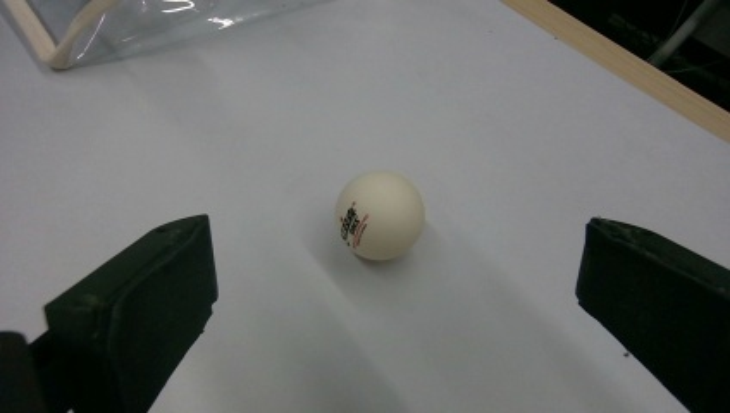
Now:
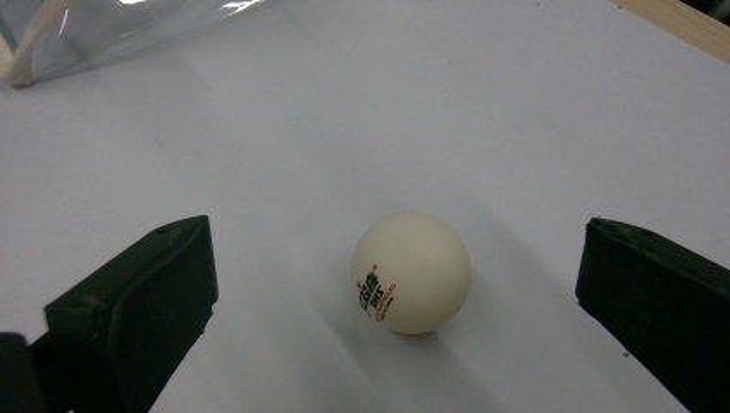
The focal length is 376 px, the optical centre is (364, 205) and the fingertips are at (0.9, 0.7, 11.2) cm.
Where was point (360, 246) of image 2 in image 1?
[343, 193]
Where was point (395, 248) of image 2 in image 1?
[368, 190]
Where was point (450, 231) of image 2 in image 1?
[410, 186]
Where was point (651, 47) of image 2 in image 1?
[579, 71]
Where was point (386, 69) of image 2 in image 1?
[367, 74]
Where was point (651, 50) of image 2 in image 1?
[579, 73]
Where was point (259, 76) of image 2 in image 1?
[261, 74]
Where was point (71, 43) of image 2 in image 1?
[102, 38]
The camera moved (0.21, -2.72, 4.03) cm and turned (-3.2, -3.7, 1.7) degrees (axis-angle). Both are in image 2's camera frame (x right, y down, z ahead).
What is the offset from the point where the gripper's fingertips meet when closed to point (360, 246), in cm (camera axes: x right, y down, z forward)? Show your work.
Match in image 1: (343, 193)
Lens distortion: small
With the camera's turn undone = (343, 193) rotated by (3.2, 3.7, -1.7) degrees = (367, 172)
Shift in y = 172 - 246 = -74 px
Pixels from centre = 172 - 205 = -33 px
Depth = (focal length * move down - pixels from centre * move ahead) / shift = (376 * (-2.72) - (-33) * 4.03) / (-74) = (-1022.72 - (-132.99)) / (-74) = -889.73 / (-74) = 12.0 cm
Right of the camera = (x - centre x) * depth / focal length = (360 - 364) * 12.0 / 376 = -0.1 cm
Down from the camera = (y - centre y) * depth / focal length = (246 - 205) * 12.0 / 376 = 1.3 cm
Offset = (right, down, depth) - fingertips = (-0.1, 1.3, 12.0) - (0.9, 0.7, 11.2) = (-1.0, 0.6, 0.8) cm
Would closing now pinch that exact spot? maybe
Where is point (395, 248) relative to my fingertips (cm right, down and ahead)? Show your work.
Match in image 1: (368, 190)
Lens distortion: small
With the camera's turn undone = (368, 190) rotated by (3.2, 3.7, -1.7) degrees = (392, 168)
Shift in y = 168 - 248 = -80 px
Pixels from centre = 168 - 205 = -37 px
Depth = (focal length * move down - pixels from centre * move ahead) / shift = (376 * (-2.72) - (-37) * 4.03) / (-80) = (-1022.72 - (-149.11)) / (-80) = -873.61 / (-80) = 10.9 cm
Right of the camera = (x - centre x) * depth / focal length = (395 - 364) * 10.9 / 376 = 0.9 cm
Down from the camera = (y - centre y) * depth / focal length = (248 - 205) * 10.9 / 376 = 1.2 cm
Offset = (right, down, depth) - fingertips = (0.9, 1.2, 10.9) - (0.9, 0.7, 11.2) = (0.0, 0.5, -0.3) cm
Would closing now pinch that exact spot? yes
